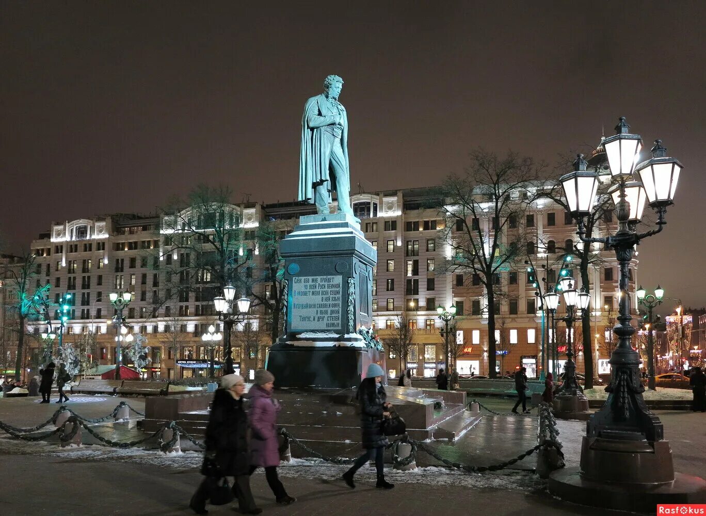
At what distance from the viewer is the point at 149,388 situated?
33.3m

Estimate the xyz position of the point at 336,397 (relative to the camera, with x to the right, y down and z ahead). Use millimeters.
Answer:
(-320, 2741, 13172)

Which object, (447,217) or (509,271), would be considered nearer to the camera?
(447,217)

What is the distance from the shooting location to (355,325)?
49.3 ft

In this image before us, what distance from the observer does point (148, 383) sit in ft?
116

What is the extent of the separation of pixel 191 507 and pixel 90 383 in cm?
3471

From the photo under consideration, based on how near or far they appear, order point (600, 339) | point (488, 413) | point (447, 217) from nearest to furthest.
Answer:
1. point (488, 413)
2. point (447, 217)
3. point (600, 339)

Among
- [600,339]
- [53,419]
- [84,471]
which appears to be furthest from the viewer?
[600,339]

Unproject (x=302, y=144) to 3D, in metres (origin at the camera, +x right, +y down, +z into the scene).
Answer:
(-1.28, -2.89, 17.00)

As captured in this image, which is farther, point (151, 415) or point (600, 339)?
point (600, 339)

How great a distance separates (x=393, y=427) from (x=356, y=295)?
6447 millimetres

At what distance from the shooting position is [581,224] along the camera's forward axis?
9562mm

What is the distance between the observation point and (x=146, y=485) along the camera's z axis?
9203 mm

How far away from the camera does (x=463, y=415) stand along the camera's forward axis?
17859mm

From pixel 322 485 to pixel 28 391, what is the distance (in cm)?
2950

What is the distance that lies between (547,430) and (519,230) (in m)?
63.6

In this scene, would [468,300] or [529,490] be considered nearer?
[529,490]

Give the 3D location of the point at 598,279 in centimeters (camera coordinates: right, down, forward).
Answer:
(2638, 235, 7169)

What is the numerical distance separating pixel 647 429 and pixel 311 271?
8.78m

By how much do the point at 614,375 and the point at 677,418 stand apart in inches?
633

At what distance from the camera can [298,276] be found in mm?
15641

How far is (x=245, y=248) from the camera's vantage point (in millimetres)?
79750

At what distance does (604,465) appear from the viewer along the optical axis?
8.26 meters
